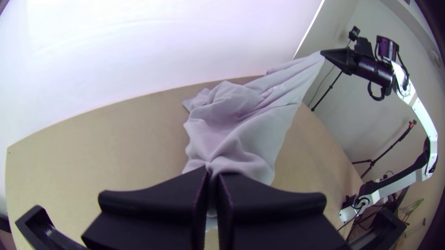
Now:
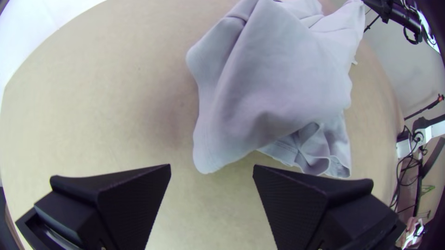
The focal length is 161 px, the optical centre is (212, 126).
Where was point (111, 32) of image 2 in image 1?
[93, 157]
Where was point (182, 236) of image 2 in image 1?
out of view
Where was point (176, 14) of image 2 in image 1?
[134, 150]
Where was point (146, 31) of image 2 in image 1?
[115, 165]
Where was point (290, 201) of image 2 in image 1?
on the gripper
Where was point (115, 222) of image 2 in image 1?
on the gripper
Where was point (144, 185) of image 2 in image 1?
on the gripper
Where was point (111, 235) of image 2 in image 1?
on the gripper
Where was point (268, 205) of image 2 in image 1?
on the gripper
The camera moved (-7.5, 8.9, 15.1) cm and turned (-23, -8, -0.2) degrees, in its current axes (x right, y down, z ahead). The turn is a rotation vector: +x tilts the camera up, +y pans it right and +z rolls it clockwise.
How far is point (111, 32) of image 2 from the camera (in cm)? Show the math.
Match in image 1: (93, 157)
Lens distortion: too large to triangulate
Estimated depth ≈ 17.5 cm
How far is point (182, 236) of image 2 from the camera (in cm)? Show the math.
Match in image 1: out of view, so can't triangulate
Estimated depth ≈ 12.6 cm
